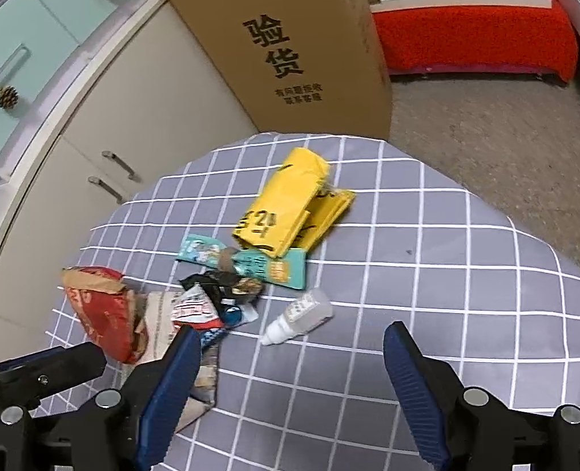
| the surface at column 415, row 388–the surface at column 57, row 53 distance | 92.3 cm |
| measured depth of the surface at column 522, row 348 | 18.7 cm |
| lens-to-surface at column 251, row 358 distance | 26.3 cm |
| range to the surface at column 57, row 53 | 61.6 cm |
